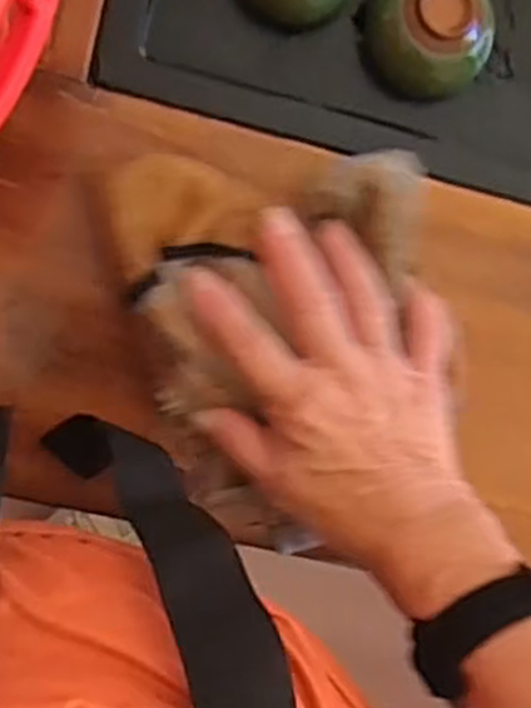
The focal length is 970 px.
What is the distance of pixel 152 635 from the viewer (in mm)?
307

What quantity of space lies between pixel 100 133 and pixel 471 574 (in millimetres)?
266

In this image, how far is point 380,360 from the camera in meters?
0.451

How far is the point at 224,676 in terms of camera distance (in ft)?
0.898

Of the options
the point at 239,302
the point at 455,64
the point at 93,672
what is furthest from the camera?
the point at 455,64

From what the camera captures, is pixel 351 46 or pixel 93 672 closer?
pixel 93 672

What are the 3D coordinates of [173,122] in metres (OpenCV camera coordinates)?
(-0.045, -0.112, 0.480)

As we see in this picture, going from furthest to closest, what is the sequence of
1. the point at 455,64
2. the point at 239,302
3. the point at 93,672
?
1. the point at 455,64
2. the point at 239,302
3. the point at 93,672

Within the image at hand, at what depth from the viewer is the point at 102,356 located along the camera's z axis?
47.0cm

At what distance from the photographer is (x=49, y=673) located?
27.8cm

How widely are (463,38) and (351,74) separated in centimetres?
5.8

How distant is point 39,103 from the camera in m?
0.467

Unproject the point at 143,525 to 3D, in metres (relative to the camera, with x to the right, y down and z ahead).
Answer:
(-0.044, 0.062, 0.348)

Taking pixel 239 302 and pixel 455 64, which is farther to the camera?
pixel 455 64

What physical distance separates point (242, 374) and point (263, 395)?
14mm

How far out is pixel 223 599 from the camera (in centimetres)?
30.8

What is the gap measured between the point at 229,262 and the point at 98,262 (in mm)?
64

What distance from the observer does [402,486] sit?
42.5cm

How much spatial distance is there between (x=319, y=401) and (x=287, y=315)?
1.73 inches

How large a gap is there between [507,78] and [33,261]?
26.1 cm

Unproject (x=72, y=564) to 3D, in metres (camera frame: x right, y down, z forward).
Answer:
(-0.067, 0.073, 0.333)

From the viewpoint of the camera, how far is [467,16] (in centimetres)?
47.8

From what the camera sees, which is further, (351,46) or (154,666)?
(351,46)
